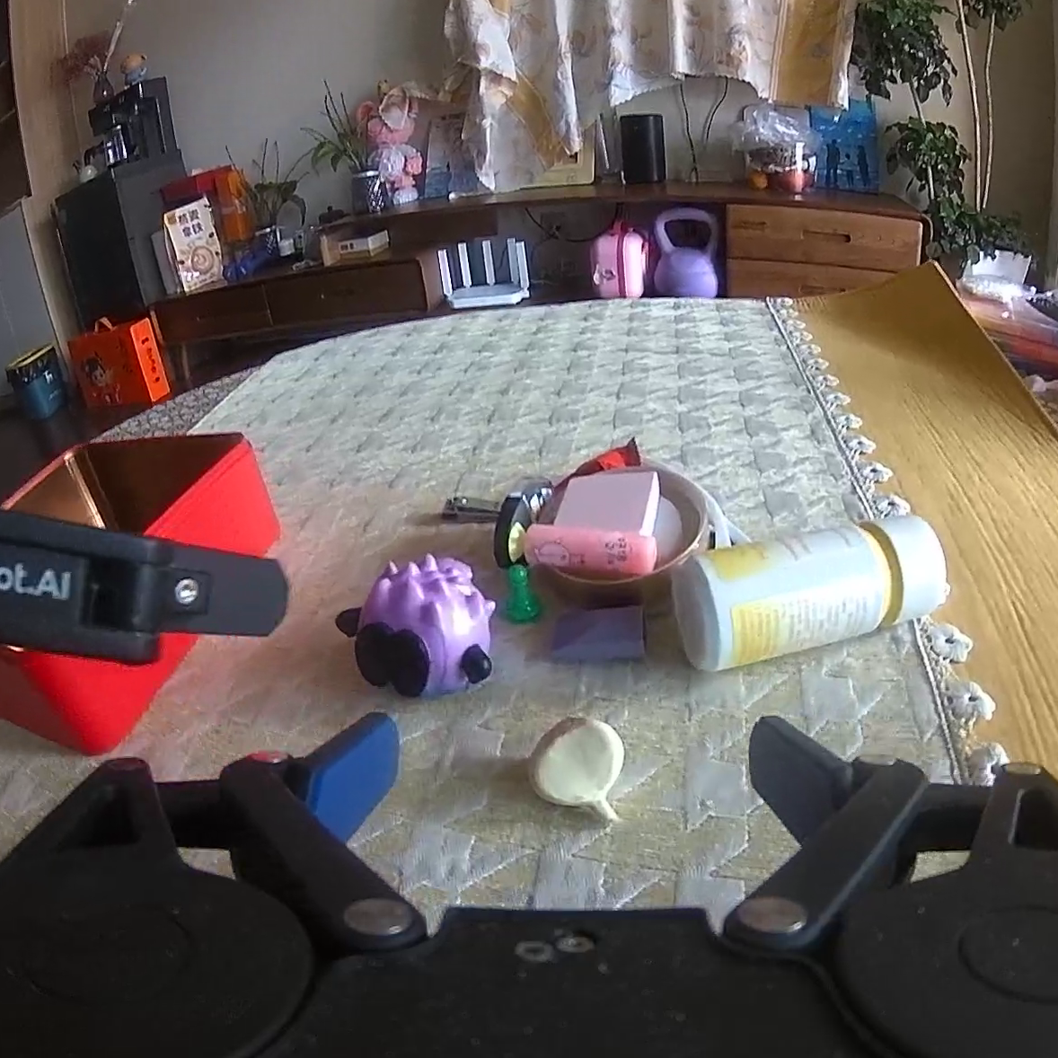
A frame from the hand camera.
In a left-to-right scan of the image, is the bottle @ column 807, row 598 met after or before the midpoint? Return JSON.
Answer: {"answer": "after"}
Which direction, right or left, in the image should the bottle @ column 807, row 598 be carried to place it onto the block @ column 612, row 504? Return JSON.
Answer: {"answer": "left"}
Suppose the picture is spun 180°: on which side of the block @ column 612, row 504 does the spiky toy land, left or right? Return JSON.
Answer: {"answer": "right"}
